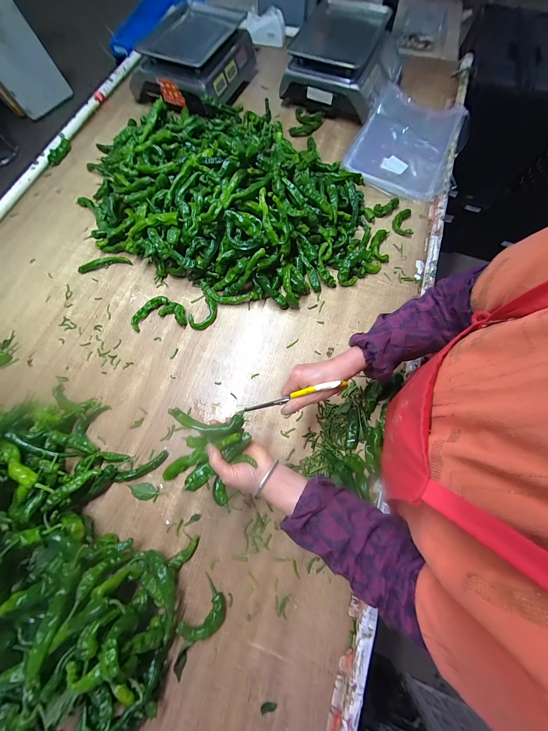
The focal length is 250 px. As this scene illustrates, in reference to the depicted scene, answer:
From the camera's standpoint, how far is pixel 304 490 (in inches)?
14.06

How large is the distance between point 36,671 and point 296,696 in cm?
38.4

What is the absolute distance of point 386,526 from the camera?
32.1 centimetres

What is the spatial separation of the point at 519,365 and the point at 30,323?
0.919 meters

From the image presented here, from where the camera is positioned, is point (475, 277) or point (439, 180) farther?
point (439, 180)

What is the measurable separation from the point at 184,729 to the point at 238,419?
49.2cm

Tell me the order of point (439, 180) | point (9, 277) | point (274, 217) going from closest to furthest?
point (274, 217) → point (9, 277) → point (439, 180)

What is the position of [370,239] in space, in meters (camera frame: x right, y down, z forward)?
(0.275, -0.360, 0.703)

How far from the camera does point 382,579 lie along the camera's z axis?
0.283 metres

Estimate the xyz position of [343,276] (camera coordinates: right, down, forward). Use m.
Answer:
(0.174, -0.223, 0.616)

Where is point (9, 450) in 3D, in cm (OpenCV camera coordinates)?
(-46.4, 15.0, 43.1)

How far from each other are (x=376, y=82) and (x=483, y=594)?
1.348m

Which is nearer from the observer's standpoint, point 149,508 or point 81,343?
point 149,508

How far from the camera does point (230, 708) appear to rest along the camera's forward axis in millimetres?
387

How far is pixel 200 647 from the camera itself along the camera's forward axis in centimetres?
41.2

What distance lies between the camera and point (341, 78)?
0.774m

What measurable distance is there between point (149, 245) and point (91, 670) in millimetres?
757

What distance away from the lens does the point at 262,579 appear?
1.446 ft

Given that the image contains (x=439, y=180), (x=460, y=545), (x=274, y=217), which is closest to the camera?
(x=460, y=545)

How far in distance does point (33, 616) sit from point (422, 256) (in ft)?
3.454

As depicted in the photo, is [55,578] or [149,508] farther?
[149,508]

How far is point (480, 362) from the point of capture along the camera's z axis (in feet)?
0.768

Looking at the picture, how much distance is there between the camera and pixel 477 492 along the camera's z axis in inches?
7.68
